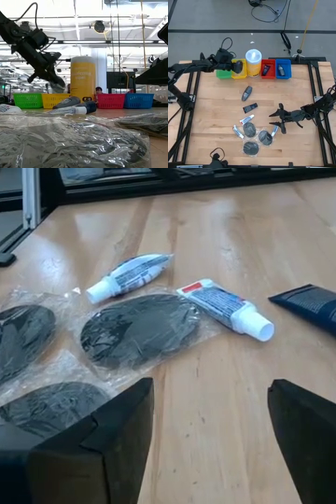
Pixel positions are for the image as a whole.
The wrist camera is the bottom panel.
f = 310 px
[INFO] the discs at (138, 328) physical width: 10 cm
